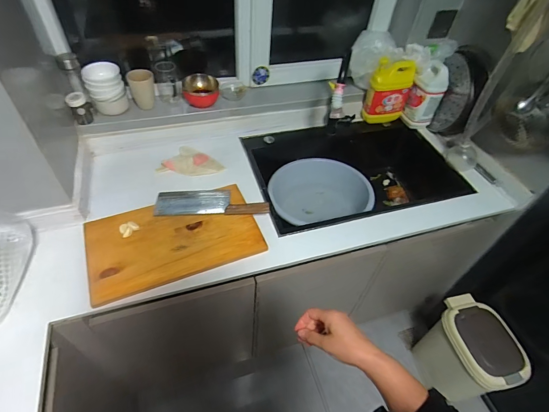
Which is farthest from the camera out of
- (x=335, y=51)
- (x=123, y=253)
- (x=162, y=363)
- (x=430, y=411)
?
(x=162, y=363)

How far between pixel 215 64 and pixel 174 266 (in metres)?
0.804

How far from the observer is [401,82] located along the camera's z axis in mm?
1105

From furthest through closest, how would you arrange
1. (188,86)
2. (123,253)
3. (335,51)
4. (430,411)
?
(335,51)
(188,86)
(123,253)
(430,411)

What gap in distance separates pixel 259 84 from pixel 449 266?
3.380 feet

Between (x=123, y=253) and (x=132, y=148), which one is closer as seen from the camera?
(x=123, y=253)

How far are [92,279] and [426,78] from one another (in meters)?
1.134

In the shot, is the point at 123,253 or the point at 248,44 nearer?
the point at 123,253

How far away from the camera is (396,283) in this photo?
1566mm

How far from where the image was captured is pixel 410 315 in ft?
4.896

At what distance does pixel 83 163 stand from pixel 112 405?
90.0 centimetres

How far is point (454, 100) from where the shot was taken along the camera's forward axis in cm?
106.2

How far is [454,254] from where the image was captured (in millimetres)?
1280

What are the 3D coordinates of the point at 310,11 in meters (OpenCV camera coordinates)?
(0.124, -0.673, 1.136)

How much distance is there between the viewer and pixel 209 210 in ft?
2.917

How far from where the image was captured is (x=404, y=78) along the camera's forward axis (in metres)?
1.103

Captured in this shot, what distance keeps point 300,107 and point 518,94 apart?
642mm

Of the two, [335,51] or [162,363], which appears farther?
[162,363]

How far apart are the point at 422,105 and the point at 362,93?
0.685 feet

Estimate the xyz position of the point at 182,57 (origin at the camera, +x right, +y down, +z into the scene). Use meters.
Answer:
(-0.367, -0.595, 1.312)

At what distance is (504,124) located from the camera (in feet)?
2.981

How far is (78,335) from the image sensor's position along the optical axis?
74.8 cm

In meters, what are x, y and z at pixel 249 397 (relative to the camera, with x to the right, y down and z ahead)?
(-0.103, 0.805, 1.377)
